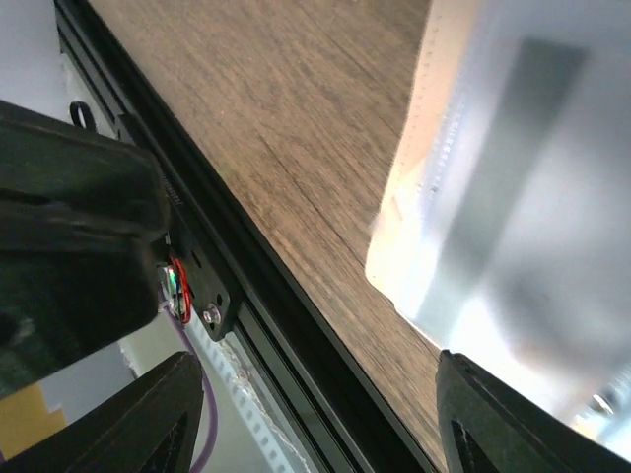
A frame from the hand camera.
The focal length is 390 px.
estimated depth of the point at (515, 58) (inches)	3.3
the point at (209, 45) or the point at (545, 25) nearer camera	point at (545, 25)
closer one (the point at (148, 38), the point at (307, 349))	point at (307, 349)
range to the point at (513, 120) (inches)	3.4
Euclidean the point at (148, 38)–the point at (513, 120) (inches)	9.9
